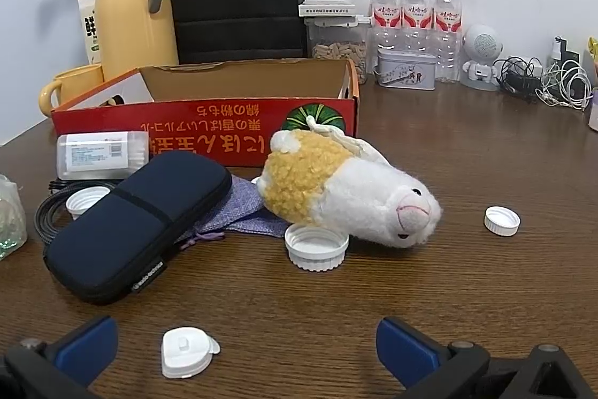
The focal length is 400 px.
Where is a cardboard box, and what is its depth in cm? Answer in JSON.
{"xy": [225, 110], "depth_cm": 35.3}
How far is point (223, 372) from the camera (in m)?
0.19
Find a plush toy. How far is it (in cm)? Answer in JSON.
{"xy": [323, 178], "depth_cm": 23.2}
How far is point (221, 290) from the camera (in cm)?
24.1
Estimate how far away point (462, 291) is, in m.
0.22
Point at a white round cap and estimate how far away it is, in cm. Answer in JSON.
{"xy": [501, 221], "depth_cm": 26.0}
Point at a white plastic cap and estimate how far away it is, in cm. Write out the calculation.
Location: (189, 349)
Opposite edges: (161, 352), (219, 352)
Apparent span = 219 - 161 = 58 px
Real span ≈ 2.9 cm
Distance = focal length × real span / apparent span = 400 × 2.9 / 58 = 20.0 cm
